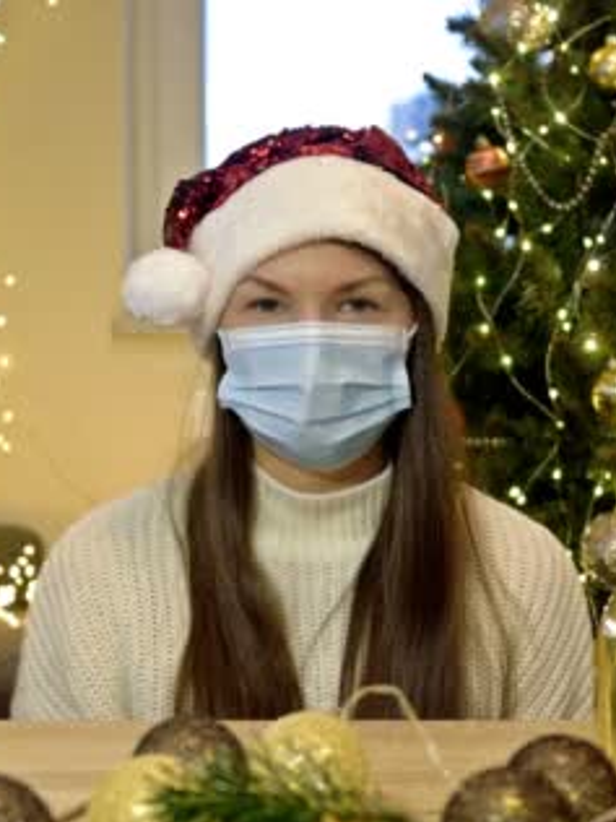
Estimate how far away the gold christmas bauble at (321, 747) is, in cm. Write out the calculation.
Edges: (258, 739), (367, 757)
Real size ≈ 4.8 cm
Apparent size = √((367 - 258)² + (757 - 739)²) = 110 px
Focal length ≈ 1530 px
Distance from the camera = focal length × real size / apparent size = 1530 × 4.8 / 110 = 66.8 cm
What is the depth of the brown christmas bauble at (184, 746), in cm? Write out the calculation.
Edges: (135, 744), (247, 760)
Real size ≈ 5.0 cm
Apparent size = √((247 - 135)² + (760 - 744)²) = 113 px
Distance from the camera = focal length × real size / apparent size = 1530 × 5.0 / 113 = 67.7 cm
